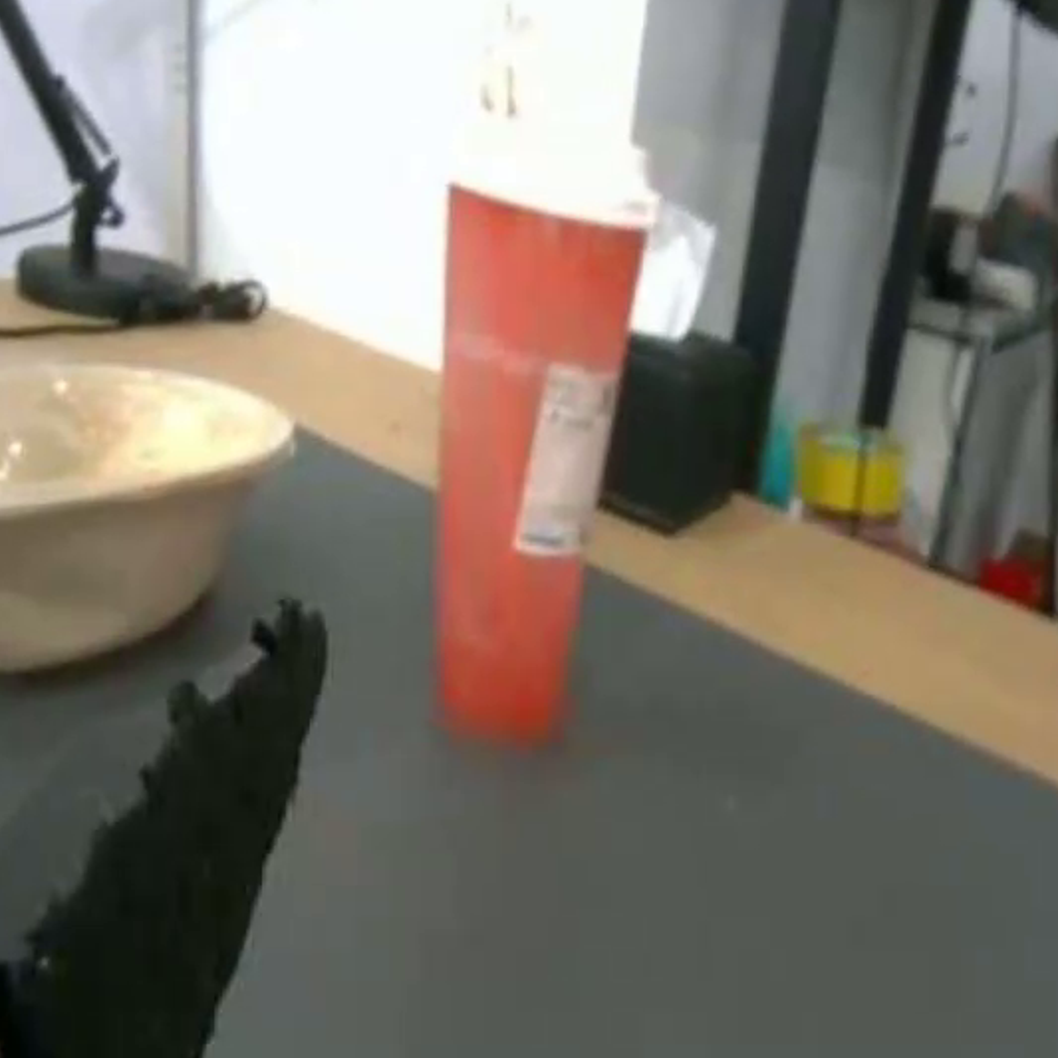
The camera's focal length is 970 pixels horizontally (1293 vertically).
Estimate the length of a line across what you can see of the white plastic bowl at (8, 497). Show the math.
True size: about 13.0 cm
Edges: (8, 366), (8, 669)
Size in pixels = 669 - 366 = 303 px
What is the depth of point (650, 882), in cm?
36.1
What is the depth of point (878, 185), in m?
1.231
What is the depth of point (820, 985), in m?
0.337
